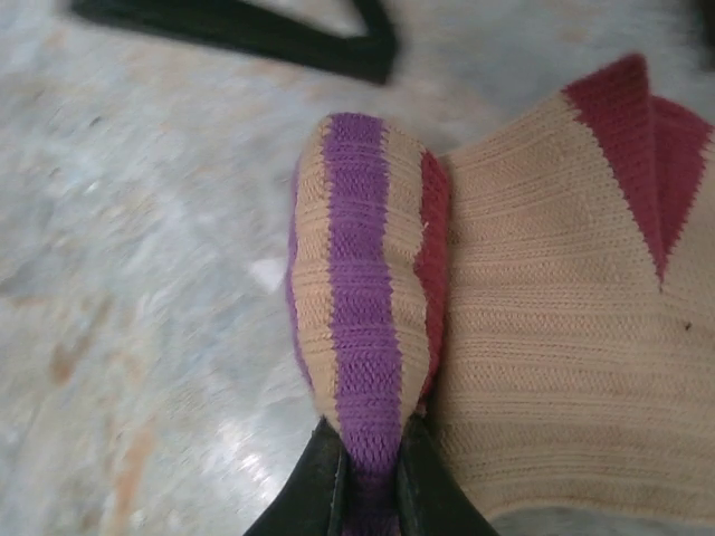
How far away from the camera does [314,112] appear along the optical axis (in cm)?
13.9

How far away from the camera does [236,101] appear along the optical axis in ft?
0.486

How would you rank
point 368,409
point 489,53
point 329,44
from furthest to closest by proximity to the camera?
point 489,53
point 329,44
point 368,409

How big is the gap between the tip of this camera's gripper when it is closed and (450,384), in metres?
0.020

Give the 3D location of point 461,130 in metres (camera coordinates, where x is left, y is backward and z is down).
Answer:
(-0.029, -0.125, -0.040)

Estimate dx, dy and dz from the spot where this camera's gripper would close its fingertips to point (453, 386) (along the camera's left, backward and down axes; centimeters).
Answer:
(-1.8, 0.0, -0.9)

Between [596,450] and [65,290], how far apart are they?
6.25 inches

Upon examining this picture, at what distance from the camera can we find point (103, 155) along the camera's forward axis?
0.156 meters

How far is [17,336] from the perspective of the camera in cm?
14.3

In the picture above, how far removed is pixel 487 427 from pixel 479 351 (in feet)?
0.052

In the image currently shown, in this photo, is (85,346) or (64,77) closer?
(85,346)

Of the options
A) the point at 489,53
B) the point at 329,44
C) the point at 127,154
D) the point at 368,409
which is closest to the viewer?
the point at 368,409

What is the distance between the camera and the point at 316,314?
80 millimetres

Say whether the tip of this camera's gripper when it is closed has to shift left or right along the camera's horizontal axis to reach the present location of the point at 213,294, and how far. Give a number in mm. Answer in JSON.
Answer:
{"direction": "left", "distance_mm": 46}

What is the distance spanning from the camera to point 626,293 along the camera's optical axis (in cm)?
9.3

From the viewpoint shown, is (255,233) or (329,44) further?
(255,233)

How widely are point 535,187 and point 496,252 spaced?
0.061ft

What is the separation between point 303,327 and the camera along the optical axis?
0.082 metres

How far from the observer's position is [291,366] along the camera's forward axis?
0.118m

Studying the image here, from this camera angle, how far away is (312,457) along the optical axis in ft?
0.226

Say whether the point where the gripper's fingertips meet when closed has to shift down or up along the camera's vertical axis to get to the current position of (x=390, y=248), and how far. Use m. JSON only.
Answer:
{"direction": "up", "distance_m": 0.039}

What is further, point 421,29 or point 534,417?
point 421,29

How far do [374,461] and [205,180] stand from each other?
4.19 inches

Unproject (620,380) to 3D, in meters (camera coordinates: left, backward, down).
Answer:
(-0.054, -0.090, 0.023)

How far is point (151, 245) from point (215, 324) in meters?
0.037

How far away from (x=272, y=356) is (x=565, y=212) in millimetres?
83

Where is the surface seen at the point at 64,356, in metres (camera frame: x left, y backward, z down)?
(0.094, -0.136, 0.028)
